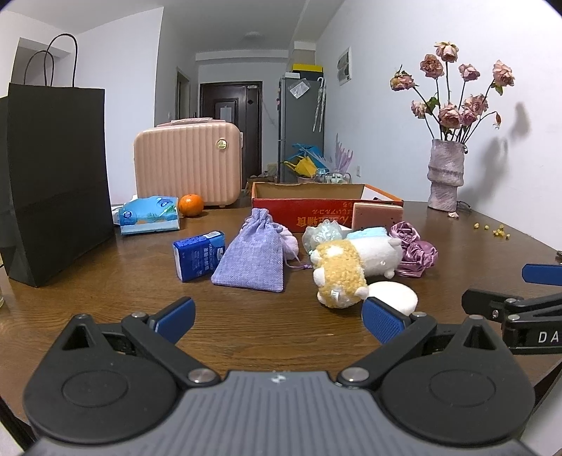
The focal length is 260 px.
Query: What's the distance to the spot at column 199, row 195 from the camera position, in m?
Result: 0.692
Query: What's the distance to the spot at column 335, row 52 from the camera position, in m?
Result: 2.337
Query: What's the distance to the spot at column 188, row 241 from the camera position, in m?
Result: 0.339
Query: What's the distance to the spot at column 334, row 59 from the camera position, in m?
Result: 2.426
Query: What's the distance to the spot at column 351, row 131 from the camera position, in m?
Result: 2.205
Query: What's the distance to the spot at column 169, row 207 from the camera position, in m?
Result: 0.524
